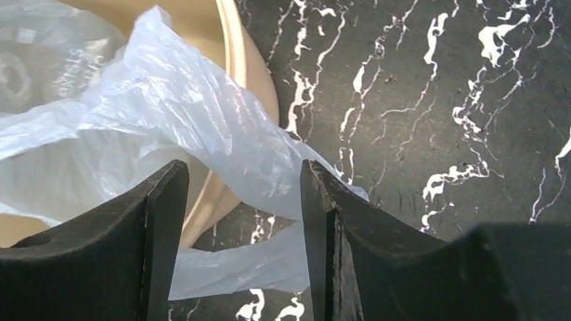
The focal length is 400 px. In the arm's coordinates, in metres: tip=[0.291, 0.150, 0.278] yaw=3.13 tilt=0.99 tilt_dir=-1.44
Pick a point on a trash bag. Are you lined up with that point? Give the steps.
Trash bag: at (74, 108)
Where the gripper would land if lowered straight down: (244, 168)
Gap right in the picture ≈ -0.075 m
Gap up in the picture ≈ 0.026 m
Picture right, in the arm's axes = (cos(yaw), sin(yaw)) = (cos(3.13), sin(3.13)) = (-1.000, 0.012)
Picture up, in the arm's axes = (-sin(yaw), cos(yaw)) = (-0.012, -1.000)
Move = gap right × picture right + gap up × picture up = -0.075 × (-1.000, 0.012) + 0.026 × (-0.012, -1.000) = (0.075, -0.027) m
Target = tip + move = (0.291, 0.150) + (0.075, -0.027) = (0.366, 0.123) m
Distance to move = √(0.075² + (-0.027)²) = 0.080 m
Lined up (within 0.02 m)? 0.080 ≥ 0.02, so no
